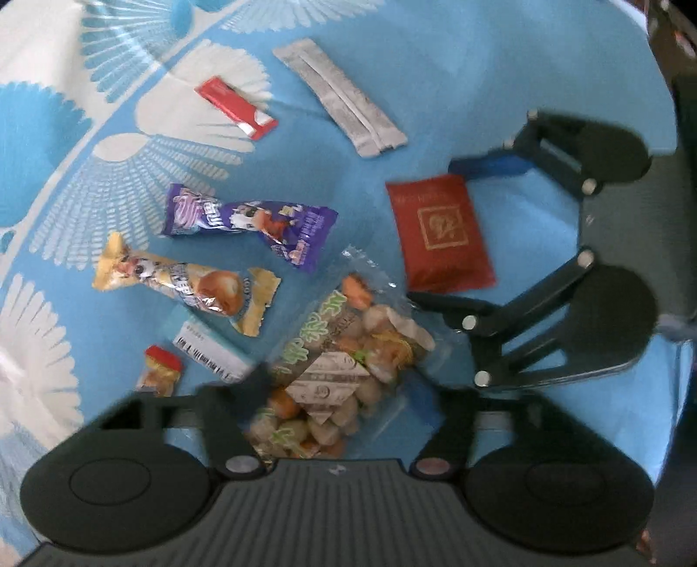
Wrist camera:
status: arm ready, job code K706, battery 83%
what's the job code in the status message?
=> it's K706
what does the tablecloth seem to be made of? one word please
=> fabric
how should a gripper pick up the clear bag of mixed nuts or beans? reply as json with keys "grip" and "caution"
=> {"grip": "close gently around the middle of the bag", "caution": "don't squeeze hard or the thin plastic could tear"}
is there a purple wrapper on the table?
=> yes, there's a purple wrapper lying on the cloth.
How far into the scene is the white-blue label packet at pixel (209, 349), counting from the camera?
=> The distance between the lens and the white-blue label packet at pixel (209, 349) is 17.6 cm.
